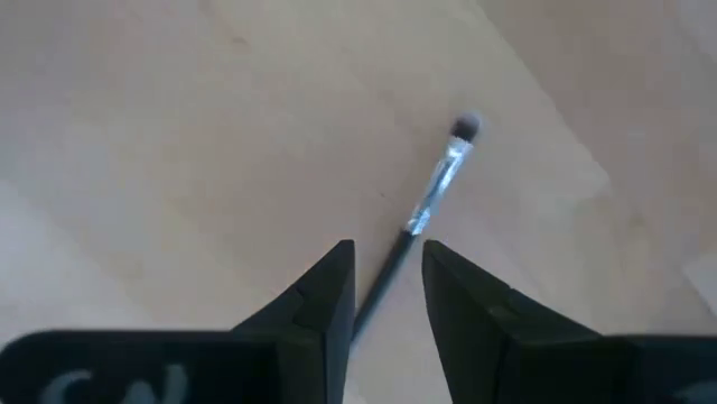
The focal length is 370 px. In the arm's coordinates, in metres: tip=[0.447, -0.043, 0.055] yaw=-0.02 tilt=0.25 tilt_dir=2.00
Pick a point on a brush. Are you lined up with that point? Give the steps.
Brush: at (431, 208)
Going straight down, the gripper lands at: (396, 230)
Error right in the picture ≈ 0.015 m
Error up in the picture ≈ 0.009 m
Picture right, in the arm's axes = (cos(yaw), sin(yaw)) = (cos(-0.02), sin(-0.02)) = (1.000, -0.020)
Picture up, in the arm's axes = (-sin(yaw), cos(yaw)) = (0.020, 1.000)
Move = error right × picture right + error up × picture up = 0.015 × (1.000, -0.020) + 0.009 × (0.020, 1.000) = (0.015, 0.009) m
Target = tip + move = (0.447, -0.043) + (0.015, 0.009) = (0.462, -0.034) m
Length of the move = √(0.015² + 0.009²) = 0.017 m
Lined up (within 0.02 m)? 0.017 < 0.02, so yes
